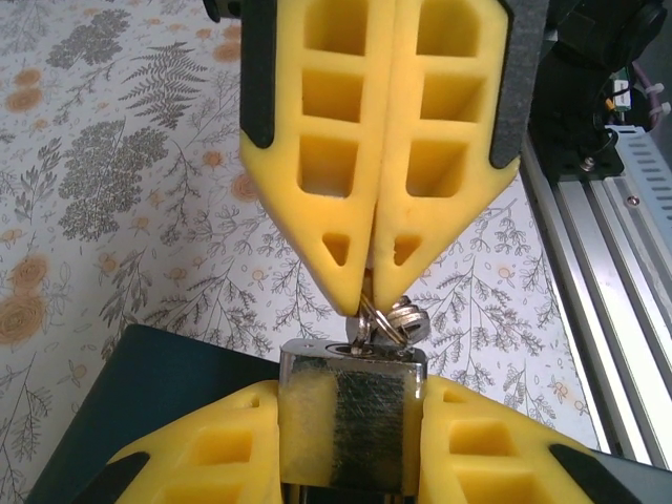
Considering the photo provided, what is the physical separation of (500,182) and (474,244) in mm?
287

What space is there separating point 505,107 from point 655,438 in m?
0.30

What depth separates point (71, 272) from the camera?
34.5 centimetres

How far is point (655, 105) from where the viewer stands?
0.42 metres

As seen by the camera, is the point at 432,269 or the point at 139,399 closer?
the point at 139,399

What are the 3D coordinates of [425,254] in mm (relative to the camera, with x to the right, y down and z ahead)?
(17, 0, 79)

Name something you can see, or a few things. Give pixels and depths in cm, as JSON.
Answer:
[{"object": "small brass padlock", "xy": [357, 431], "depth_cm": 7.7}, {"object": "metal rail", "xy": [609, 263], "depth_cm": 33.8}, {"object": "thin key", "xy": [369, 310], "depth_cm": 8.5}]

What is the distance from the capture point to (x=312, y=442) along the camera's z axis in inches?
3.06

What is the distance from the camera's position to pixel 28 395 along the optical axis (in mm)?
293

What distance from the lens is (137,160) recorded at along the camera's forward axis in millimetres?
410

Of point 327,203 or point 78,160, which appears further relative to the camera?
point 78,160

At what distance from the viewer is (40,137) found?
0.43 m

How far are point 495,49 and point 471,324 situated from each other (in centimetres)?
26.9

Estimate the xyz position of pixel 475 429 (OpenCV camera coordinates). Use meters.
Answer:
(0.023, 0.030, 0.070)

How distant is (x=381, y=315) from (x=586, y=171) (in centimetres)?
37.6

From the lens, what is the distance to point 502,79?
7.2 cm

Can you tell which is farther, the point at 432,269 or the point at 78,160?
the point at 78,160

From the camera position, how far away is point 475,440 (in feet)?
0.21
